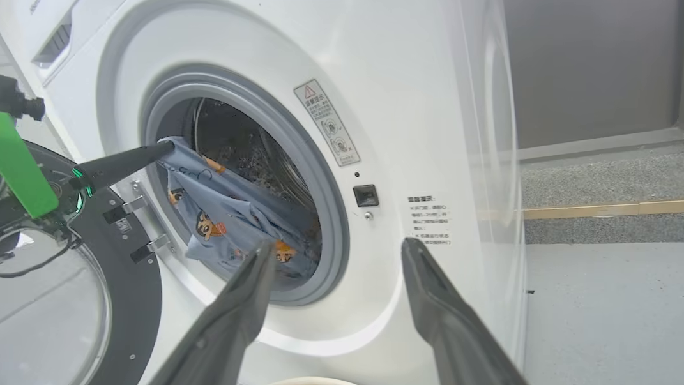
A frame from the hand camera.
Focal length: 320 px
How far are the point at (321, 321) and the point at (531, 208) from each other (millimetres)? Around 688mm.
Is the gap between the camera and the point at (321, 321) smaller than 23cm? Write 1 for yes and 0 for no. 0
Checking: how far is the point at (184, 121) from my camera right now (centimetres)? 46.6cm.
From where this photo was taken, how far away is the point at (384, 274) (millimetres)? Its depth is about 343mm.
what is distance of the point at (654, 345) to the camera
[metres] 0.546m.
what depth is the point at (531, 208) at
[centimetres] Around 84.8cm.
